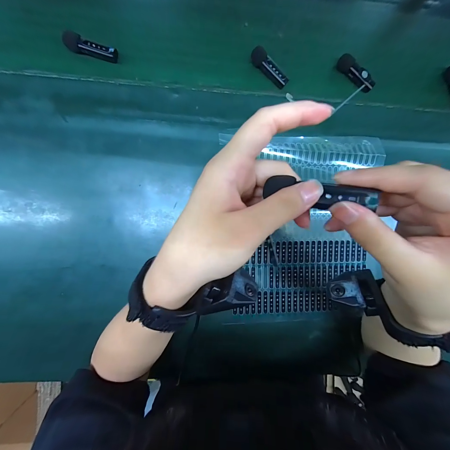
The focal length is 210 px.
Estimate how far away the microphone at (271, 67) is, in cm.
30.1
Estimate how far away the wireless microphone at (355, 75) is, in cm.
30.9
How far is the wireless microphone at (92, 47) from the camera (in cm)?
27.6
